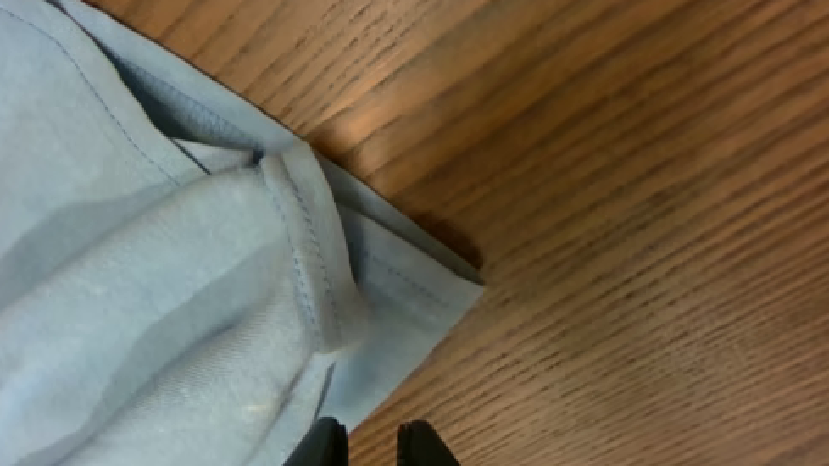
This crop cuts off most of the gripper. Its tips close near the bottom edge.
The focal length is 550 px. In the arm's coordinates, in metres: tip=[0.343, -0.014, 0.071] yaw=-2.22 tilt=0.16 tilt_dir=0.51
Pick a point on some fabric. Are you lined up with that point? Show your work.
Fabric: pixel (146, 292)
Going straight down, the gripper lands at: (407, 278)
Offset right in the image ≈ -0.080 m
Offset up in the image ≈ -0.008 m
Image right, in the arm's axes = (cos(yaw), sin(yaw)) = (cos(-2.22), sin(-2.22)) = (-0.605, -0.797)
Image up, in the arm's axes = (-sin(yaw), cos(yaw)) = (0.797, -0.605)
Move = offset right * image right + offset up * image up = -0.080 * (-0.605, -0.797) + (-0.008) * (0.797, -0.605) = (0.042, 0.069) m
Target = tip + move = (0.343, -0.014) + (0.042, 0.069) = (0.385, 0.055) m
Length of the move = sqrt(0.042^2 + 0.069^2) = 0.081 m
Lined up (within 0.02 m)? 0.081 >= 0.02, so no
